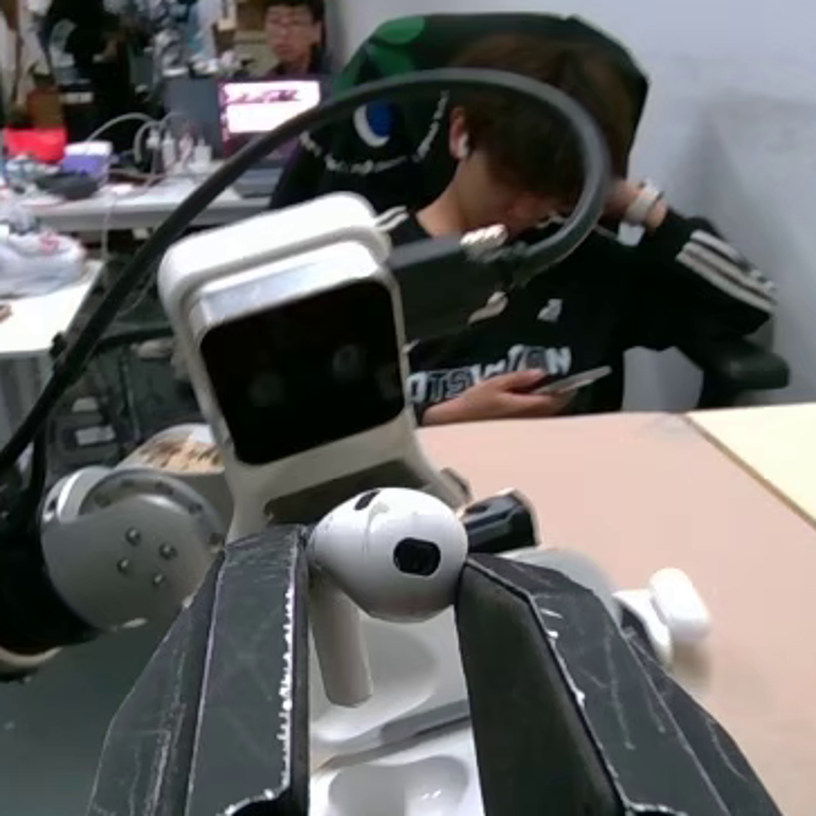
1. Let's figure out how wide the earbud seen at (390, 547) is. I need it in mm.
approximately 17 mm
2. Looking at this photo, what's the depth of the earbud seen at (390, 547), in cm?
approximately 9.9 cm
